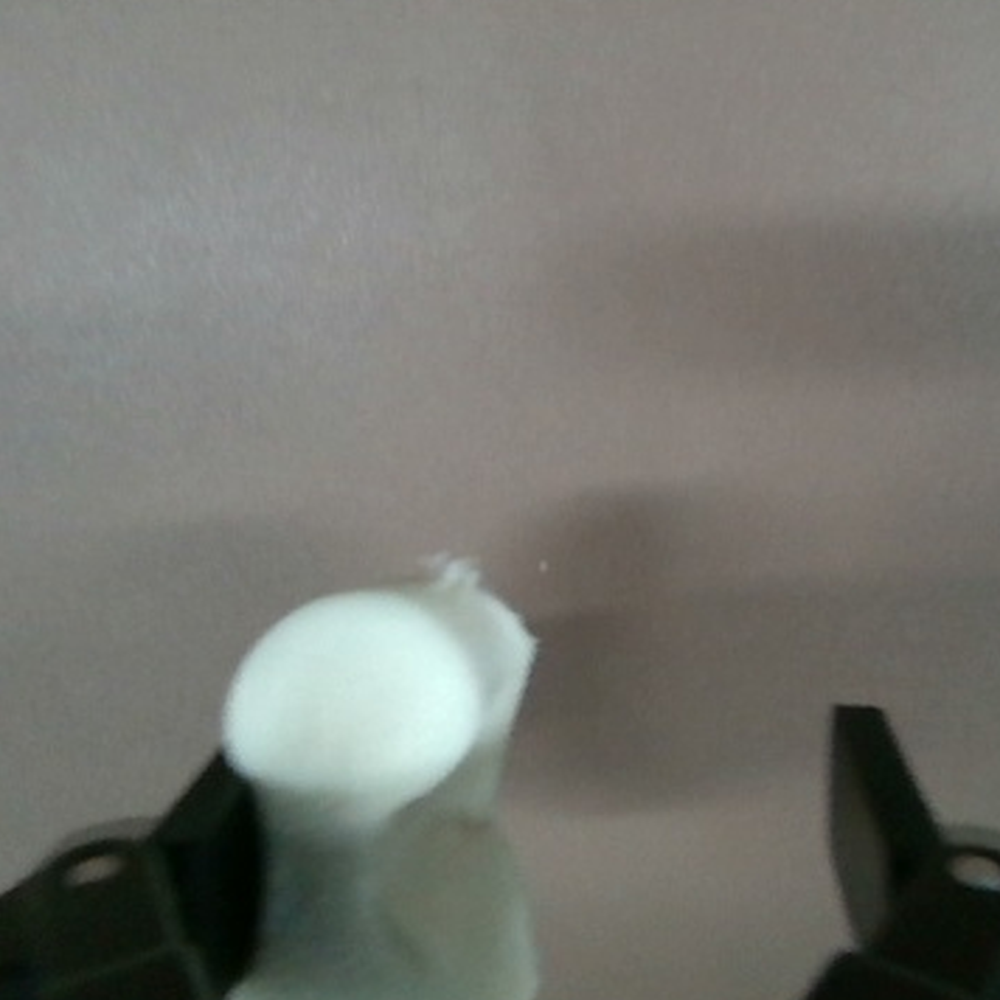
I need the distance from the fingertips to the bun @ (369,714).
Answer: About 45 millimeters from the bun @ (369,714).
